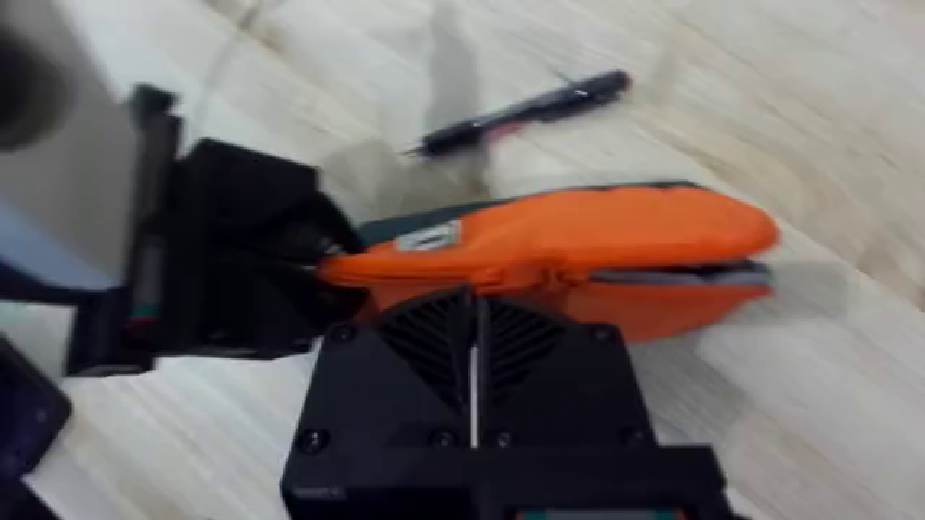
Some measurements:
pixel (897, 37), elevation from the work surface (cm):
0
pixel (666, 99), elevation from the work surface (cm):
0
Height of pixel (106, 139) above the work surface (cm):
19
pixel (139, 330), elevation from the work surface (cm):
17
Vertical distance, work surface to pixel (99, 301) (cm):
18
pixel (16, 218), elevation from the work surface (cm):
22
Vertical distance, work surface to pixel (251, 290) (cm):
13
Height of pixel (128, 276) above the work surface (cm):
18
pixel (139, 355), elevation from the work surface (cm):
17
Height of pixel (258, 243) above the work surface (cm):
12
